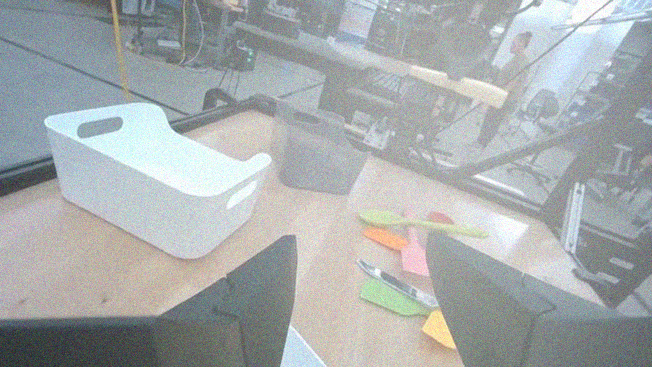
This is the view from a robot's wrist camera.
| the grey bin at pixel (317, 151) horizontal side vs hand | left |
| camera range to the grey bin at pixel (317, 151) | 479 millimeters |
